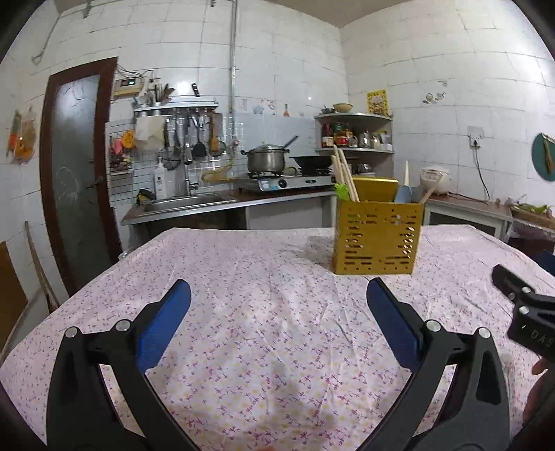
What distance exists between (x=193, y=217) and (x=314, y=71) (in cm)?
183.8

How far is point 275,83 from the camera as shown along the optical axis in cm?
158.8

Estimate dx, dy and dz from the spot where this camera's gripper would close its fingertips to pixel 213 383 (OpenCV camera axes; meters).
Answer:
(-0.060, 0.118, 0.023)

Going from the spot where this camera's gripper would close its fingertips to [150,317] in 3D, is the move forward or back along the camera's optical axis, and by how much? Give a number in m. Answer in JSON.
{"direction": "back", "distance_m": 0.062}

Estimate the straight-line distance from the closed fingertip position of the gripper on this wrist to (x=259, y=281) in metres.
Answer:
0.22

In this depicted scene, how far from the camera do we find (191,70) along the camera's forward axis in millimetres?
1224

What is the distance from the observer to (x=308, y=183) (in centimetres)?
131.7

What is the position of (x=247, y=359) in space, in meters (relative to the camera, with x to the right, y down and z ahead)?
(-0.031, 0.143, 0.188)

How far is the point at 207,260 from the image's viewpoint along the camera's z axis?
41.5 centimetres

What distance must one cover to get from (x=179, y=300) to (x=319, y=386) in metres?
0.15

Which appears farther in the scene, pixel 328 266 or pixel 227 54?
pixel 227 54

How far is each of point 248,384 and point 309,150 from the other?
1966 millimetres

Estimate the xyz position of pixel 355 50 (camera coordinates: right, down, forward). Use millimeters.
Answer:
(887, -1934, 1729)

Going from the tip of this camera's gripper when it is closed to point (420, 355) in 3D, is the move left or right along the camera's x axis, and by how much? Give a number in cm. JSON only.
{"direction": "right", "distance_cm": 5.2}

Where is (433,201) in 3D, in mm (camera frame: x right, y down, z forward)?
(929, -120, 1023)

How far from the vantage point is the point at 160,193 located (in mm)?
1275

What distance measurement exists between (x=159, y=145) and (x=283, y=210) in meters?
0.90

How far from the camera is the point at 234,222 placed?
1157 mm

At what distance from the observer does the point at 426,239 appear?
0.48 m

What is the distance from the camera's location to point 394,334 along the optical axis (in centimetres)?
7.2

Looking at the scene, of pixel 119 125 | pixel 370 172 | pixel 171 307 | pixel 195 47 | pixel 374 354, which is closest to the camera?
pixel 171 307

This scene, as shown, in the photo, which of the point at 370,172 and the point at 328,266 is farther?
the point at 370,172

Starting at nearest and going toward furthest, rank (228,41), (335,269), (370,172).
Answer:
(335,269), (228,41), (370,172)

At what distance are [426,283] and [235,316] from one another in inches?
12.42

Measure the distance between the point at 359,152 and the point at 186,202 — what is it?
174.8cm

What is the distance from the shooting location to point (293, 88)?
168.9cm

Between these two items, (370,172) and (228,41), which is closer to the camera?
(228,41)
